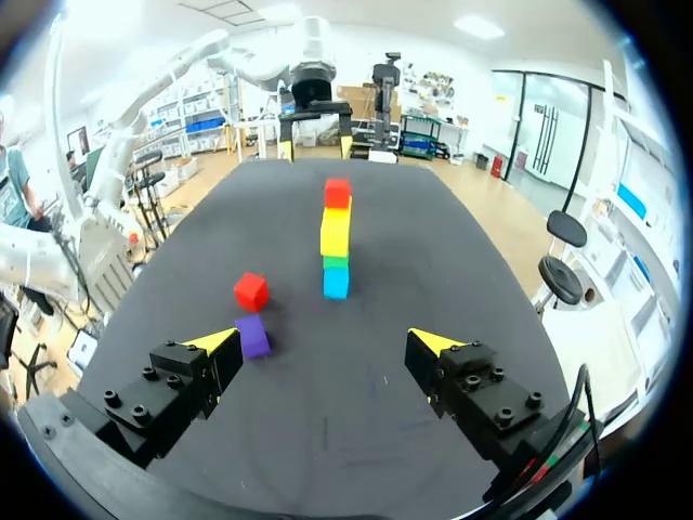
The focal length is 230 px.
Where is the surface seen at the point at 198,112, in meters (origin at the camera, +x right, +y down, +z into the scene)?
(-2.609, -2.739, 3.296)

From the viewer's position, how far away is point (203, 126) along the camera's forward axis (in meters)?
3.39

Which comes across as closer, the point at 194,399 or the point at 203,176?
the point at 194,399

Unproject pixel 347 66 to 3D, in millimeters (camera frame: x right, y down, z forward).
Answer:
(260, -3233, 3018)

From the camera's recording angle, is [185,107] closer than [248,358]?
No

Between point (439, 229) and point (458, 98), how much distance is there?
4.77 m

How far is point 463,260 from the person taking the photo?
1.159 ft

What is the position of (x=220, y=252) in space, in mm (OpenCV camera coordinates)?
(-186, 2, 351)

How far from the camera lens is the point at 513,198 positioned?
270.3 cm

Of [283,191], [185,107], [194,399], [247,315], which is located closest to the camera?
[194,399]

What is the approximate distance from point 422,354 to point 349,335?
173mm

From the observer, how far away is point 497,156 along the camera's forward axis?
11.004ft

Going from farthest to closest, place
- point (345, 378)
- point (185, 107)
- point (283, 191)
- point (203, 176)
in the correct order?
1. point (185, 107)
2. point (203, 176)
3. point (283, 191)
4. point (345, 378)

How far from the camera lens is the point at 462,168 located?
11.476 feet

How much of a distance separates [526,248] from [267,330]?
2525 mm

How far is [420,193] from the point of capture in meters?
0.56

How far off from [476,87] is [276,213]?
204.89 inches

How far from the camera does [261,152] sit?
257.5cm

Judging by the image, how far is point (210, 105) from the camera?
3251 mm

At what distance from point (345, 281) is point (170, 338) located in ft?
0.78

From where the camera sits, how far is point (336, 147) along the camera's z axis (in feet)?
12.14

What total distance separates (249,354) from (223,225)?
0.951 feet
